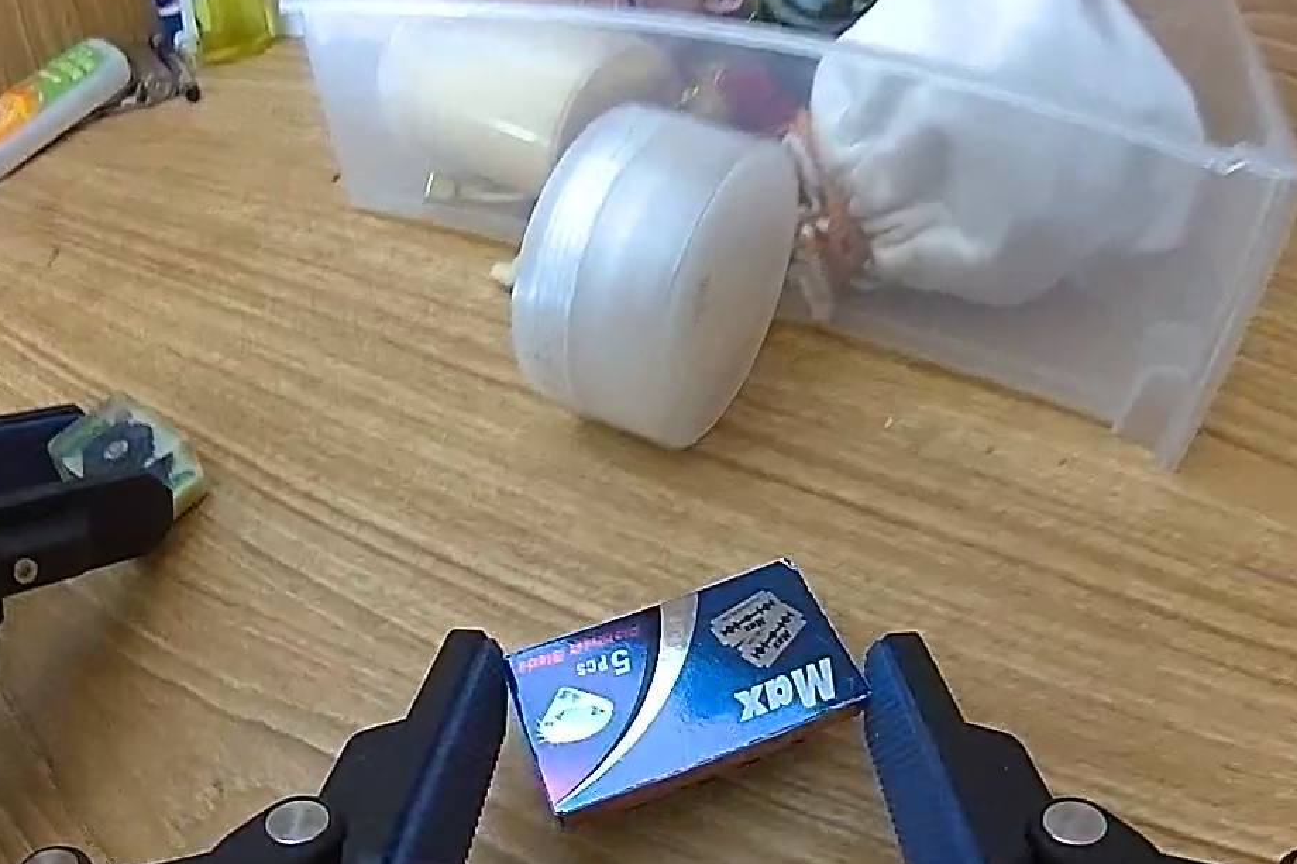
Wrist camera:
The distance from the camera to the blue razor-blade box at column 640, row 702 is 11.5 centimetres.
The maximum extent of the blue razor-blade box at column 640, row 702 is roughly 4.5 centimetres.
